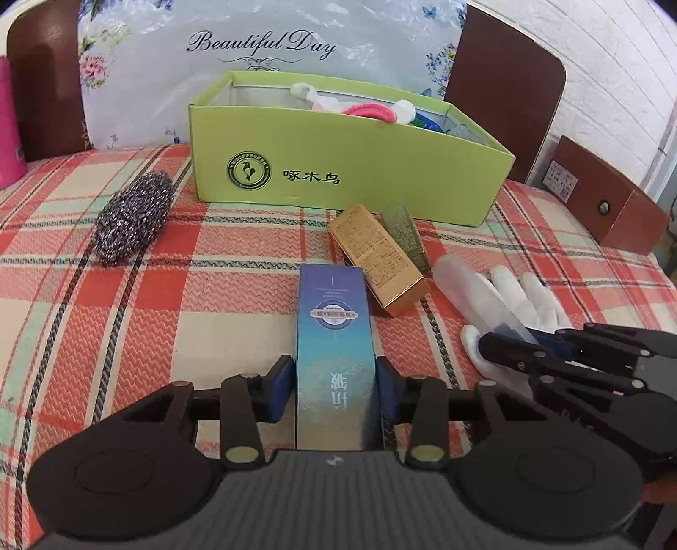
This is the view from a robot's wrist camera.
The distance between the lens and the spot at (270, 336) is 17.6 centimetres.
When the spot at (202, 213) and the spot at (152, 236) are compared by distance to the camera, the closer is the spot at (152, 236).
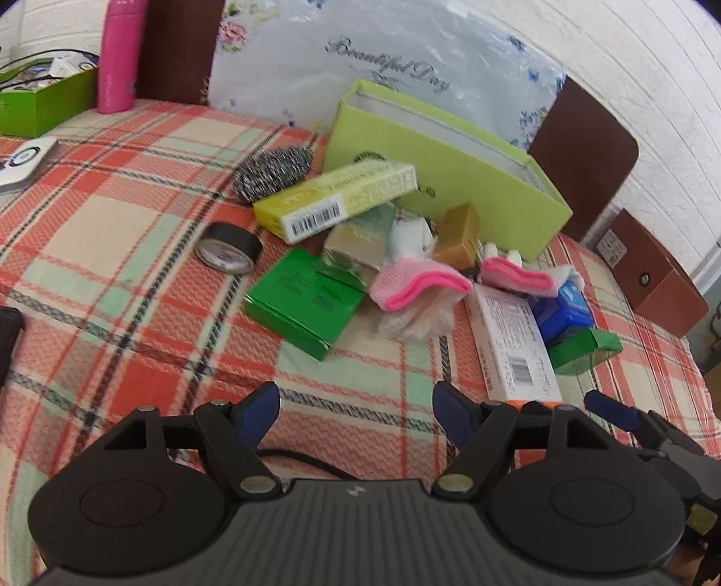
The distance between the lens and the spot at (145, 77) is 35.7 centimetres.
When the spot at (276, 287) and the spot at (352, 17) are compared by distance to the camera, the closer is the spot at (276, 287).
